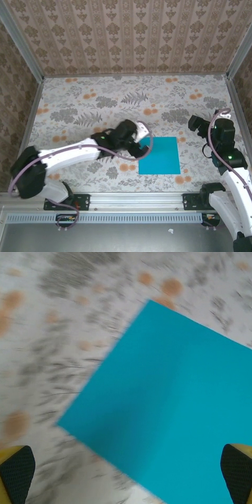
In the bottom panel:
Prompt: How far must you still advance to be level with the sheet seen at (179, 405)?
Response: 120mm more.

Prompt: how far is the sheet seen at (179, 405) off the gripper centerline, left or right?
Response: 59mm right or so.

